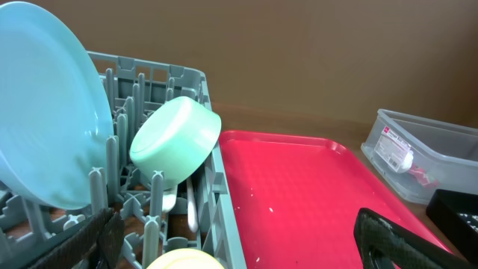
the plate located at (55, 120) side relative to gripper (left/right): Left
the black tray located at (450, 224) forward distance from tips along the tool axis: 20.3 cm
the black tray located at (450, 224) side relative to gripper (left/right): Right
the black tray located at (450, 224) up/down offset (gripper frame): 21.5 cm down
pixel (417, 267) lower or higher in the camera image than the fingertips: Lower
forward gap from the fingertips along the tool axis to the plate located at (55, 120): 14.2 cm
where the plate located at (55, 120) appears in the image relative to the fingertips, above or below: Above
